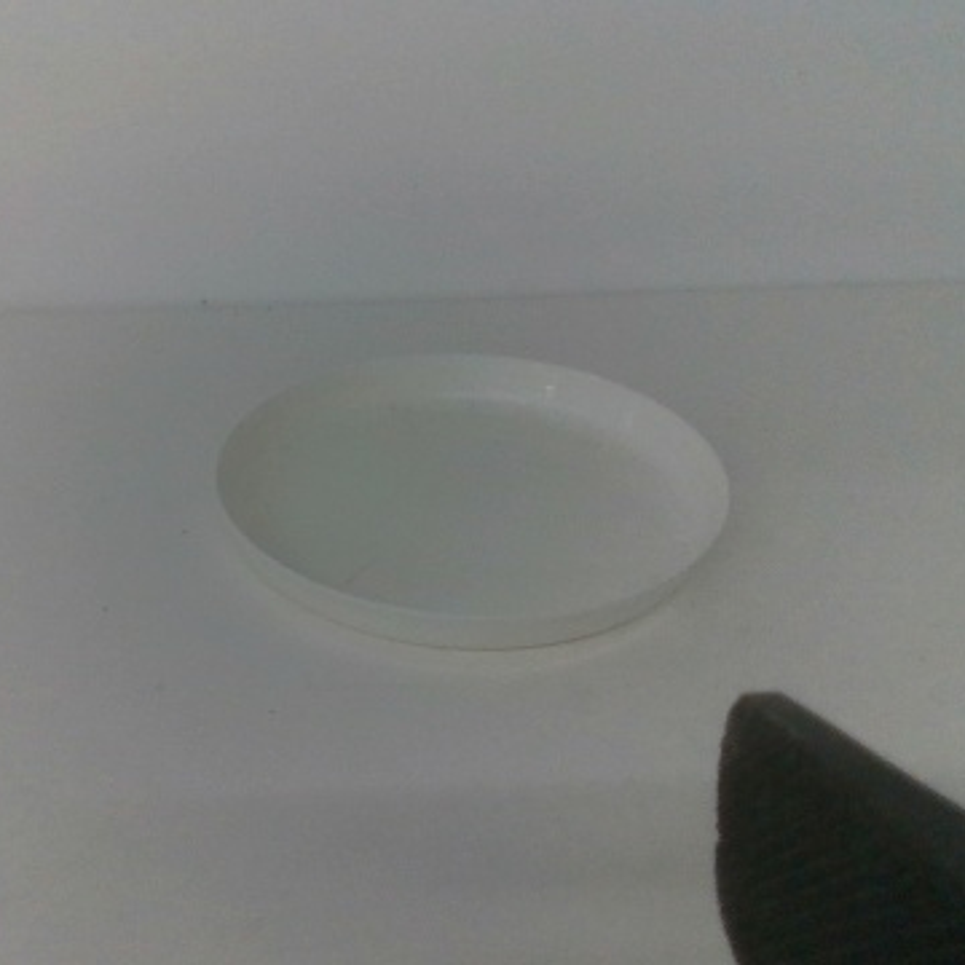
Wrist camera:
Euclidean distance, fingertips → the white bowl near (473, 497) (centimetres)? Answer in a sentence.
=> The white bowl sits 34.4 cm from the gripper's fingertips.
